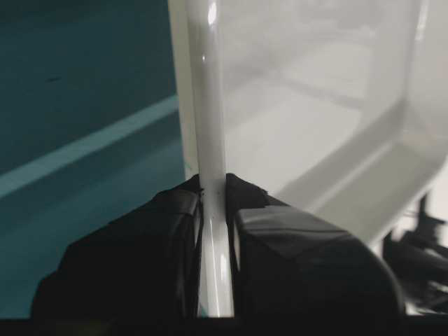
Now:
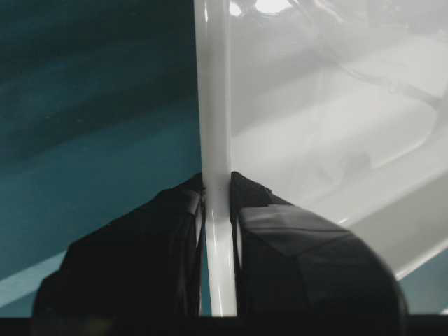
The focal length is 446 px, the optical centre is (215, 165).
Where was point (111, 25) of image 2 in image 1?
out of view
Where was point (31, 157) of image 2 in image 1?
out of view
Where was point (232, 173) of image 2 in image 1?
moved
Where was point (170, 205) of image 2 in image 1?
on the gripper
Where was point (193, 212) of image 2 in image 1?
on the gripper
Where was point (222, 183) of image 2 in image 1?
moved
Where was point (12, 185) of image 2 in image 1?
out of view
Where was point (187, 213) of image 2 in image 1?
on the gripper
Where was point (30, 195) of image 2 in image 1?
out of view
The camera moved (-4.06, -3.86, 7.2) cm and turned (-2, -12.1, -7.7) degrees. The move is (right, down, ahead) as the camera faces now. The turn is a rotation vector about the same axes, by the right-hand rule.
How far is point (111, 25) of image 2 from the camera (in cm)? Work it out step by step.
Match in image 1: out of view, so can't triangulate
Estimated depth: about 15.7 cm
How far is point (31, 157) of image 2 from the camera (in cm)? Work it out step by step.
Match in image 1: out of view, so can't triangulate
Estimated depth: about 16.4 cm
